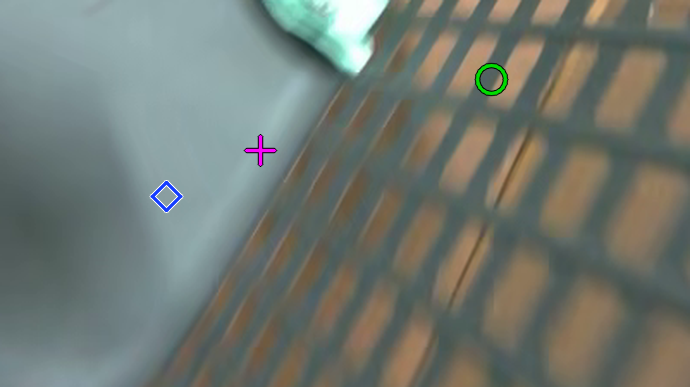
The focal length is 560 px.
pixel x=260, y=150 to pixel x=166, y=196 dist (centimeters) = 5.4
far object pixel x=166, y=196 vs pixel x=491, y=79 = pixel x=166, y=196
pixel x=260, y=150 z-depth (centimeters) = 29.5
